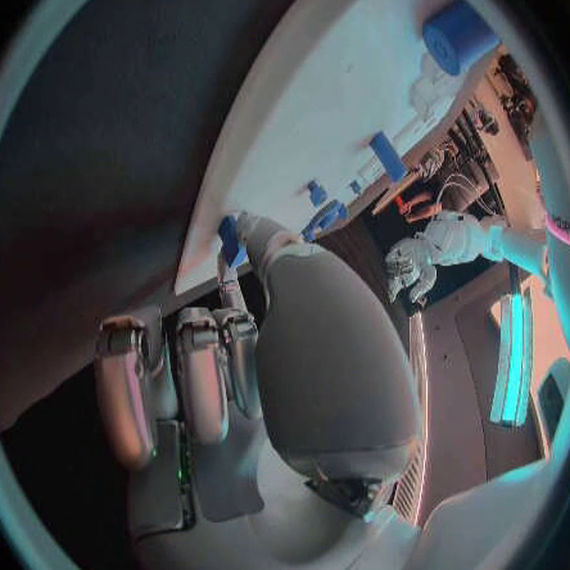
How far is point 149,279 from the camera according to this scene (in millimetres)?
110

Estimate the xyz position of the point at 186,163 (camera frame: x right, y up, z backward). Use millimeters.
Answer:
(-44, 45, -64)

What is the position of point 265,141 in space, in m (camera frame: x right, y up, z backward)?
(-0.008, 0.048, -0.063)

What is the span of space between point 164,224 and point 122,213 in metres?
0.028

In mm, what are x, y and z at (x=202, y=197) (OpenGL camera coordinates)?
(-43, 38, -81)

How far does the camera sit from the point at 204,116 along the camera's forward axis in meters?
0.051

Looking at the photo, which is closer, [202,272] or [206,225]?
[206,225]

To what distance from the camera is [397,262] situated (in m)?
0.343

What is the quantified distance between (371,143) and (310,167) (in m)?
0.068

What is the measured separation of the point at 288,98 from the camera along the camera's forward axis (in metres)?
0.049

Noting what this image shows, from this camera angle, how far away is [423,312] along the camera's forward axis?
2157 millimetres

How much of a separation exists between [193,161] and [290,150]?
0.156 ft

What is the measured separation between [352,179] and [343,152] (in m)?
0.137

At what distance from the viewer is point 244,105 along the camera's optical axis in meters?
0.052

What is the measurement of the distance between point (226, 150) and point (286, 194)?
62 millimetres

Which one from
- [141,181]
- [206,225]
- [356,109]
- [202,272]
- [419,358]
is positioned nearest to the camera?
[141,181]

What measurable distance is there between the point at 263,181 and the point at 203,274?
0.367ft

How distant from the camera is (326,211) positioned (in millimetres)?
260

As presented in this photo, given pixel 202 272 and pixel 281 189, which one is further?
pixel 202 272

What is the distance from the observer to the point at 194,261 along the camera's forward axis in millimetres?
129

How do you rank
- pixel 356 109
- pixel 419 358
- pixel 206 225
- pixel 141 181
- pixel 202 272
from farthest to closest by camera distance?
pixel 419 358, pixel 202 272, pixel 206 225, pixel 356 109, pixel 141 181

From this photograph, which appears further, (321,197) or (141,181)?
(321,197)

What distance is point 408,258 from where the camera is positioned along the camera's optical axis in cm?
32.5
